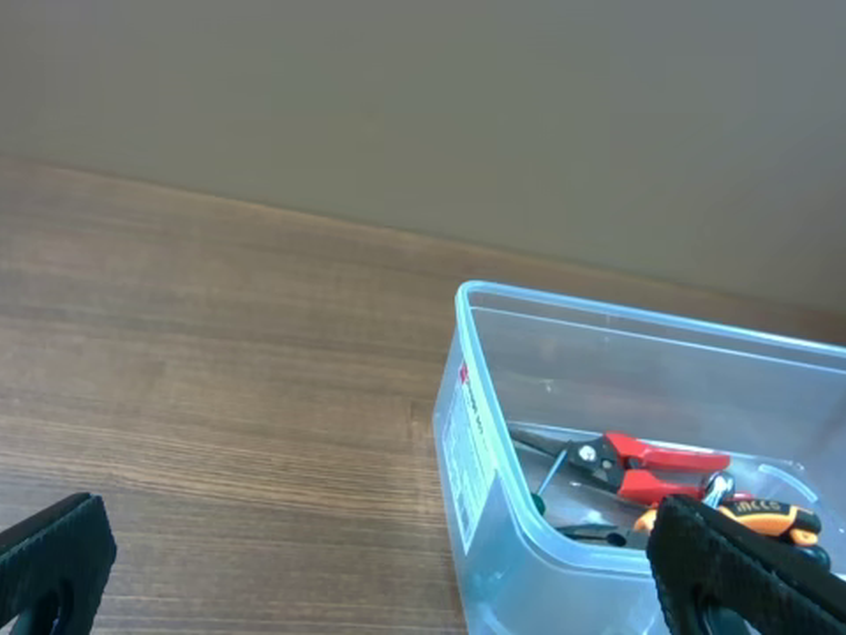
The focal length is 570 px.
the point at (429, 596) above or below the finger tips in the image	Below.
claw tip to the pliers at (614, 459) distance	12.2 inches.
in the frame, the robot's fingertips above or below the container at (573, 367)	Below.
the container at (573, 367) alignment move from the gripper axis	Right by 4.8 inches and down by 4.7 inches.
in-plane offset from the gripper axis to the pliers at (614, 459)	Right by 5.7 inches and down by 6.6 inches.
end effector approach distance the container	9.7 inches.
